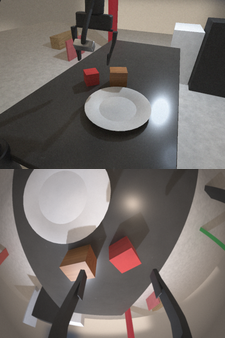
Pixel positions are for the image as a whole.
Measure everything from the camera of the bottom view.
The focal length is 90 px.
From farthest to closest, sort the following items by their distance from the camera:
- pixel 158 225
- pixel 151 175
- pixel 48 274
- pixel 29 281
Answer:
pixel 29 281
pixel 48 274
pixel 158 225
pixel 151 175

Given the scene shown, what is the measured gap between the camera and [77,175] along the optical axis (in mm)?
121

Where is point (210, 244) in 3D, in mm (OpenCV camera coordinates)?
(2185, -207, 1120)

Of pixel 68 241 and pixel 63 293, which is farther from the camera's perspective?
pixel 63 293

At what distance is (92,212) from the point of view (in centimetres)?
16.8

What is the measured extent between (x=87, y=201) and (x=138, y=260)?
0.549 feet

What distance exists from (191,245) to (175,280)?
989 millimetres

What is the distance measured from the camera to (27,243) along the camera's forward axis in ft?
0.664

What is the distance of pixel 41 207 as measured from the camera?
14.8cm

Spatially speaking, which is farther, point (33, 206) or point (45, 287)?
point (45, 287)

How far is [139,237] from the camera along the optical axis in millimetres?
222

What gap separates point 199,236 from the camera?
39.72 inches

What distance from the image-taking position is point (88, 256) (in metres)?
0.198

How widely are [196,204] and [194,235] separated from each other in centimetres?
51.6

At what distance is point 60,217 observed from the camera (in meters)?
0.172

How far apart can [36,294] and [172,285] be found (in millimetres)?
3552

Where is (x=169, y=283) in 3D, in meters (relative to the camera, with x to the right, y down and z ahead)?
(1.346, 0.700, 1.740)
